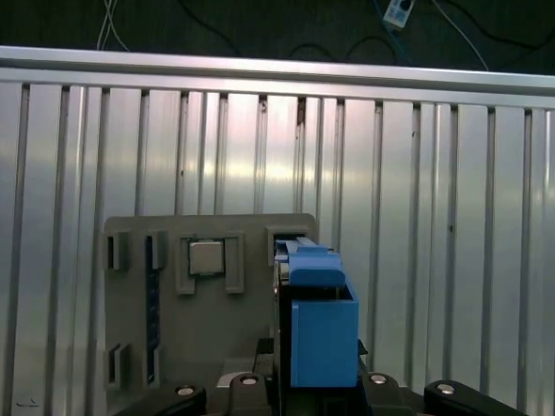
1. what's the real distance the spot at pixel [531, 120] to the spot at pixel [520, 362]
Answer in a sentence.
The direct distance between the spot at pixel [531, 120] and the spot at pixel [520, 362] works out to 256 millimetres.
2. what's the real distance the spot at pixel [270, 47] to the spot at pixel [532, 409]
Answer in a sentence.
The direct distance between the spot at pixel [270, 47] and the spot at pixel [532, 409] works out to 1163 millimetres.
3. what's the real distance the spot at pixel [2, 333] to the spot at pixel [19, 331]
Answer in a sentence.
The direct distance between the spot at pixel [2, 333] and the spot at pixel [19, 331] works out to 17 millimetres.
